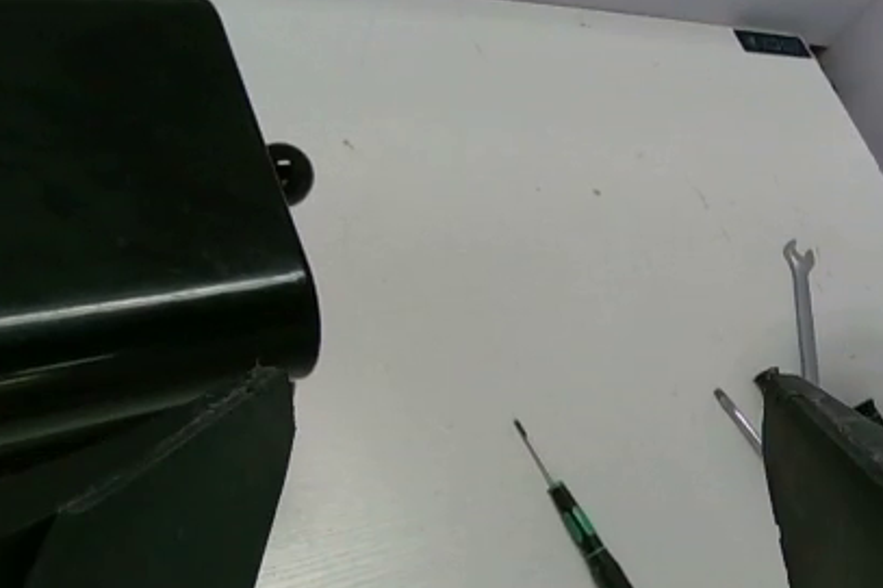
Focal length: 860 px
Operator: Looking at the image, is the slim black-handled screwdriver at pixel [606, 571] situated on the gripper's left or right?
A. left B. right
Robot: B
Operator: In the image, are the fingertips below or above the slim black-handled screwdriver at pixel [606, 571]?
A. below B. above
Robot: B
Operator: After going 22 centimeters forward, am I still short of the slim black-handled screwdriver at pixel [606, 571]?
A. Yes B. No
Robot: B
